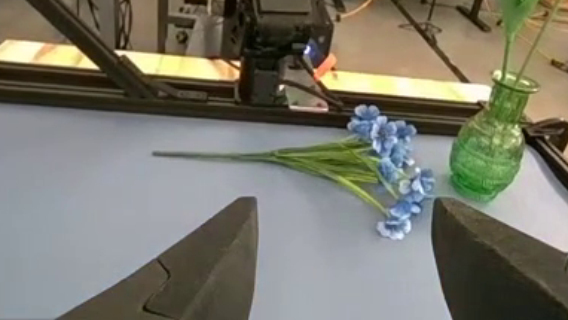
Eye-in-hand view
If a crop mistakenly cut the green vase out of the photo, which half was removed, left or right? right
If a spotlight crossed the photo starting at the left edge, would it light the green vase after or before lighting the centre? after
